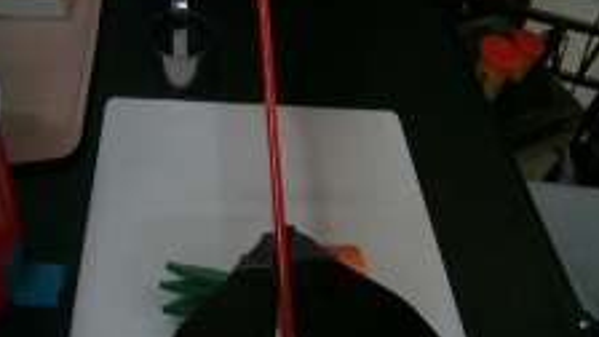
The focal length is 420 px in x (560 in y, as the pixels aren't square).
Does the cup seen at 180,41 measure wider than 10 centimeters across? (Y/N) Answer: N
